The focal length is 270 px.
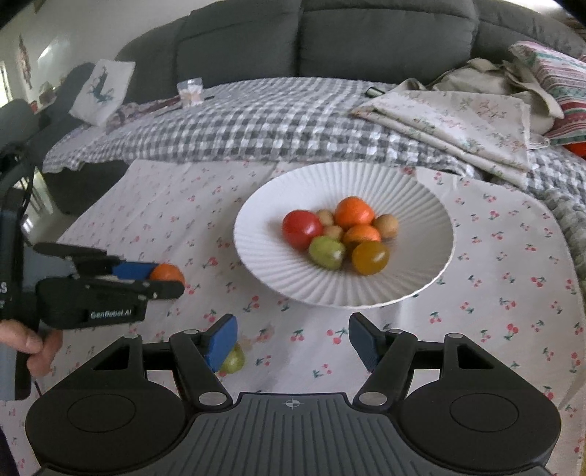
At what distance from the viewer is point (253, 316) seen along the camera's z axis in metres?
0.238

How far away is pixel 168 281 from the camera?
0.771ft

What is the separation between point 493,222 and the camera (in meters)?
0.264

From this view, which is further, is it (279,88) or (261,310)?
(279,88)

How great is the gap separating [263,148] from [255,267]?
280mm

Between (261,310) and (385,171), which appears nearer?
(261,310)

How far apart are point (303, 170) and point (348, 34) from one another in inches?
27.11

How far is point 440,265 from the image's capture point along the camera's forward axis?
0.202 metres

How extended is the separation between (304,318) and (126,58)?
161.5 cm

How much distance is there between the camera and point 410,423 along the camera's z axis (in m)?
0.045

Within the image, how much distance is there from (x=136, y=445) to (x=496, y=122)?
0.575 m

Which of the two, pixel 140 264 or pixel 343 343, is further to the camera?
pixel 140 264

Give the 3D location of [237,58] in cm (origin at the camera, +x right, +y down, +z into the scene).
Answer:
(-21.4, -73.3, 82.6)

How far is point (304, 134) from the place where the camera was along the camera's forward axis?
0.417m

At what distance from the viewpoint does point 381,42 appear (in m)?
0.614

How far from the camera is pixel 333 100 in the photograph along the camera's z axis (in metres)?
0.498

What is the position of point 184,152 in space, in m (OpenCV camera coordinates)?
(-0.220, -0.201, 0.493)

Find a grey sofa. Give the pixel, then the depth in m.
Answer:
[329, 40], 0.685 m
